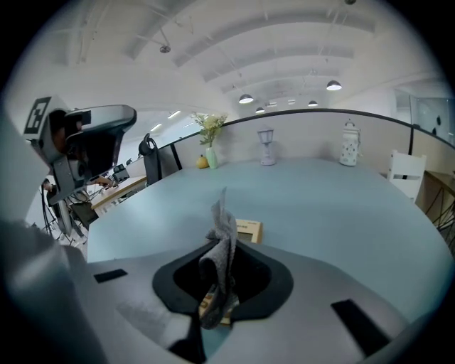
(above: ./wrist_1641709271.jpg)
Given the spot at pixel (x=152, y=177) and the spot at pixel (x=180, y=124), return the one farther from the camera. the spot at pixel (x=180, y=124)
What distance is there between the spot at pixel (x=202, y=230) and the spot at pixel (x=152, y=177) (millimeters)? about 903 millimeters
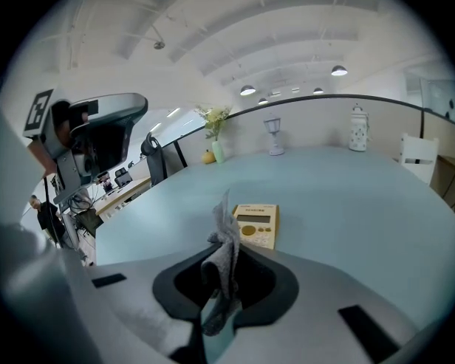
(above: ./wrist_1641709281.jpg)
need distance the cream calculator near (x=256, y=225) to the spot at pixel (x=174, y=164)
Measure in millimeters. about 1051 millimeters
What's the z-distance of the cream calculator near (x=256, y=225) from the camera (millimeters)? about 150 millimeters
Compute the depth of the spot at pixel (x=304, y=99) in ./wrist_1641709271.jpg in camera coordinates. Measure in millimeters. about 3619 millimeters
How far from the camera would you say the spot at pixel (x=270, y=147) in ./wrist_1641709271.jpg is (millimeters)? about 478 millimeters
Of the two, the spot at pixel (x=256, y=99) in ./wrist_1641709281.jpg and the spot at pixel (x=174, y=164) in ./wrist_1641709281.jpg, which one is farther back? the spot at pixel (x=256, y=99) in ./wrist_1641709281.jpg
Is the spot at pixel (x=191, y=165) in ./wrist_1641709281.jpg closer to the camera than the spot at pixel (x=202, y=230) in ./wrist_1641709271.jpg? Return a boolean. false
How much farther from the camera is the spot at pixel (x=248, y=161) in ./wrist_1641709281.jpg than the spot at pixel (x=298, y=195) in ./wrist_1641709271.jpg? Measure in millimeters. 280 millimeters
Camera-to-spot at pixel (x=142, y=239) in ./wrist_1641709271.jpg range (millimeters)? about 201 millimeters
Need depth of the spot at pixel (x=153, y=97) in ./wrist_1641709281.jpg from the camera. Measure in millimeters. about 2240 millimeters
